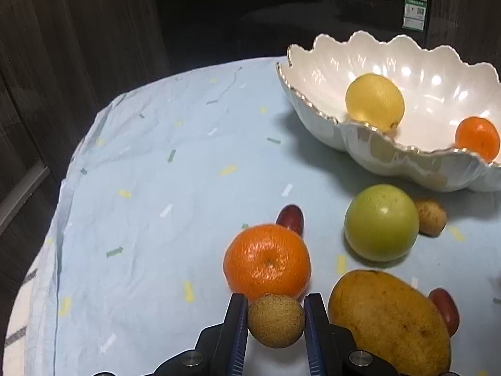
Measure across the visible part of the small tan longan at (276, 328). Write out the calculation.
Actual size ≈ 2.1 cm
Opposite edges: (276, 294), (276, 348)
Size in pixels = 348 - 294 = 54 px
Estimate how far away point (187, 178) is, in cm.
24.2
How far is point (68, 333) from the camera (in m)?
0.152
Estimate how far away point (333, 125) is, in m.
0.193
